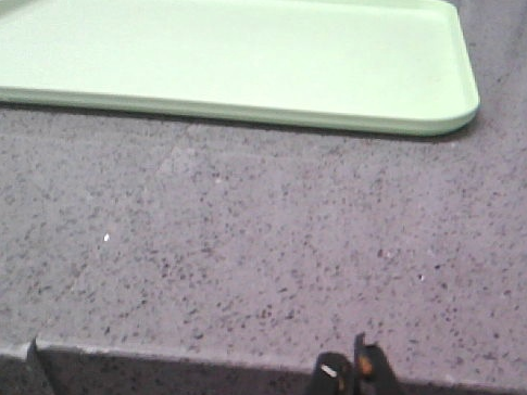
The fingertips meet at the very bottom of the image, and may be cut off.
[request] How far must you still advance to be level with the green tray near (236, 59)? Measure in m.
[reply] about 0.299 m
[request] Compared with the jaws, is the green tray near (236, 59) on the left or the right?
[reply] left
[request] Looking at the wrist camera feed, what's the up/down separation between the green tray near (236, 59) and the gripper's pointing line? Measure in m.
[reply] up 0.061 m
